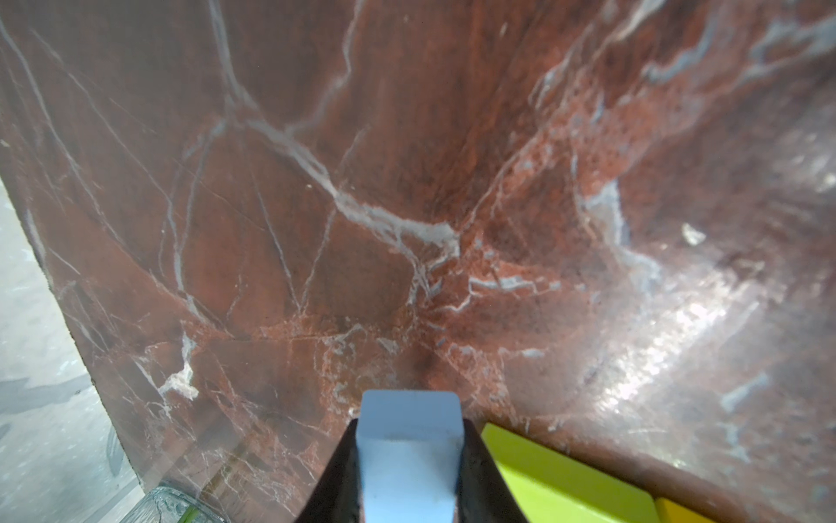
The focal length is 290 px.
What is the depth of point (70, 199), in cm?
14.1
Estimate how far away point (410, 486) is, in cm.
8.0
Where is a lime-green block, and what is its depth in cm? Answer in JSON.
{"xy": [558, 489], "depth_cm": 10.1}
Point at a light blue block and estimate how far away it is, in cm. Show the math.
Location: (410, 427)
Edges: (359, 456), (460, 456)
Size in the image = 460 - 359 = 101 px
True size ≈ 2.7 cm
Distance = focal length × true size / size in the image = 290 × 2.7 / 101 = 7.8 cm
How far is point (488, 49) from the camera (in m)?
0.07
